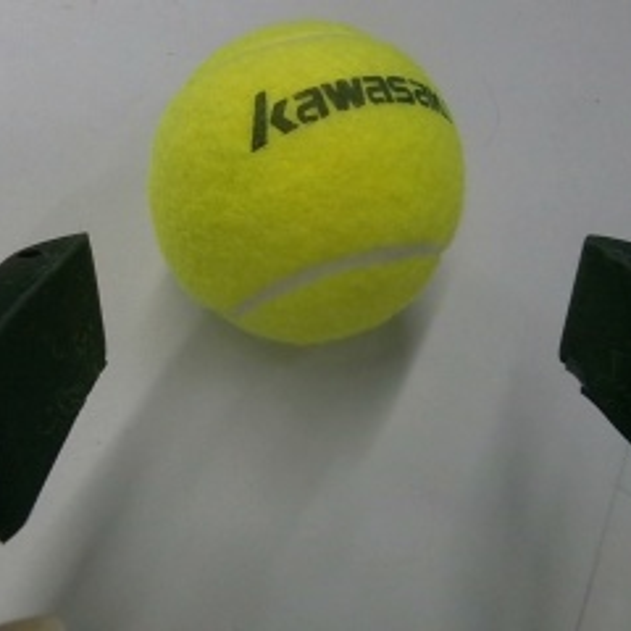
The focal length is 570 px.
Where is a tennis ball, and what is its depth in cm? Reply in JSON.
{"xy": [306, 180], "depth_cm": 9.6}
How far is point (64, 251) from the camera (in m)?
0.089
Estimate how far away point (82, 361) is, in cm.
9.2
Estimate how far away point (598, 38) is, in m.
0.225
